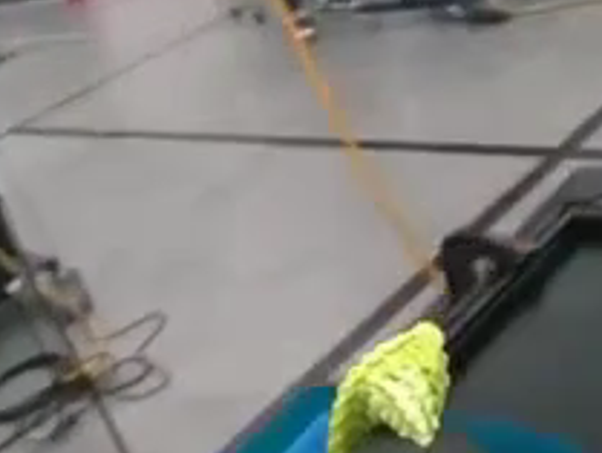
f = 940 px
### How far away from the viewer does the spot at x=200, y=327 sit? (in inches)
About 106.0 in.

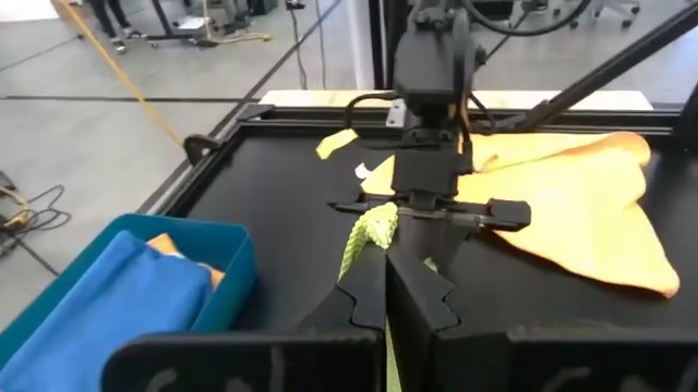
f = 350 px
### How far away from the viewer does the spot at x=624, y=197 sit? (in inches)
About 16.6 in.

